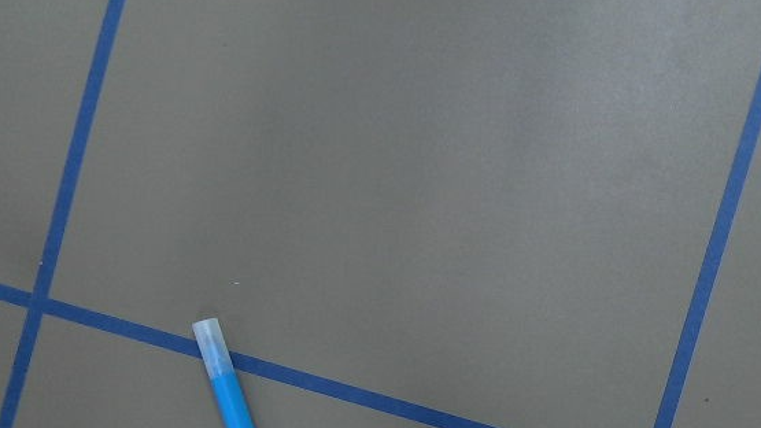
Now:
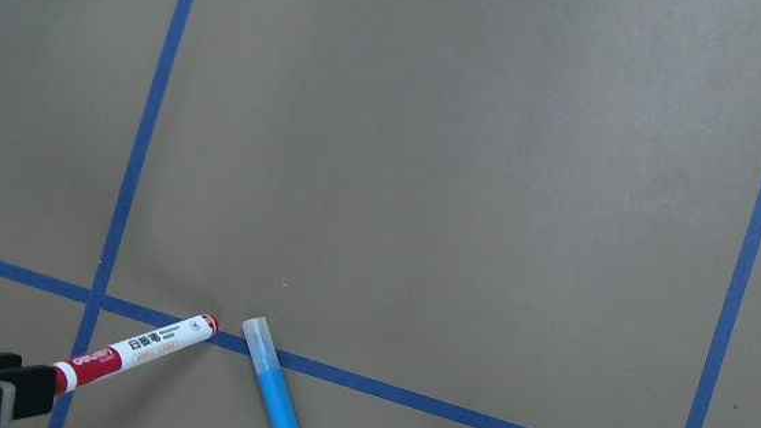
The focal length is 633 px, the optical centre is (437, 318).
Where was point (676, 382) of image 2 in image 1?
[646, 375]
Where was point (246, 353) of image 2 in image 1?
[197, 356]
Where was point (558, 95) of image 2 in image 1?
[519, 78]
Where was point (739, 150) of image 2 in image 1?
[708, 133]
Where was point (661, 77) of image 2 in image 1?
[626, 58]
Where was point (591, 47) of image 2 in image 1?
[553, 27]
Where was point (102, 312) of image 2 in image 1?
[45, 316]
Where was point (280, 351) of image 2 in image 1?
[234, 353]
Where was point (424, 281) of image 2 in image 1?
[383, 277]
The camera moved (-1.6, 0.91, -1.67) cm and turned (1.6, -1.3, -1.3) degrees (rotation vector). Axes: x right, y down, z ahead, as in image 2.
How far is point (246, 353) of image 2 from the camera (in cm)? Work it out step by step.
Match in image 1: (197, 356)
Lens distortion: small
Without the rotation = (197, 356) rotated by (-1.6, 1.3, 1.3) degrees = (212, 368)
Disparity in x = 212 − 246 = -34 px
Pixels from centre = 212 − 437 = -225 px
Depth = (focal length × move right − pixels from centre × move ahead) / disparity = (633 × (-1.6) − (-225) × (-1.67)) / (-34) = (-1012.8 − 375.75) / (-34) = -1388.55 / (-34) = 40.8 cm
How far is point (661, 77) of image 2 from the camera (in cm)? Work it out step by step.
Match in image 1: (626, 58)
Lens distortion: small
Without the rotation = (626, 58) rotated by (-1.6, 1.3, 1.3) degrees = (645, 81)
Disparity in x = 645 − 661 = -16 px
Pixels from centre = 645 − 437 = 208 px
Depth = (focal length × move right − pixels from centre × move ahead) / disparity = (633 × (-1.6) − 208 × (-1.67)) / (-16) = (-1012.8 − (-347.36)) / (-16) = -665.44 / (-16) = 41.6 cm
